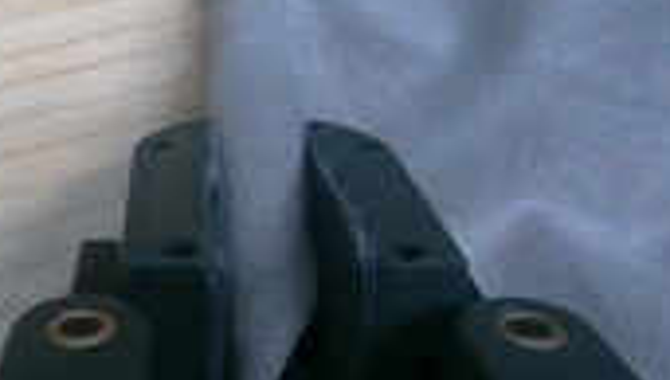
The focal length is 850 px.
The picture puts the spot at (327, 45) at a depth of 0.12 meters.
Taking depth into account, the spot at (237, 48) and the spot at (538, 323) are 0.05 meters apart.
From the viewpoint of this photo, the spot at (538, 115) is 0.13 meters away.
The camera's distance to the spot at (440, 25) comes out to 0.13 meters.
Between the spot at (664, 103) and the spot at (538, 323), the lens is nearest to the spot at (538, 323).
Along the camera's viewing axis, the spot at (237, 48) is 0.11 meters out.
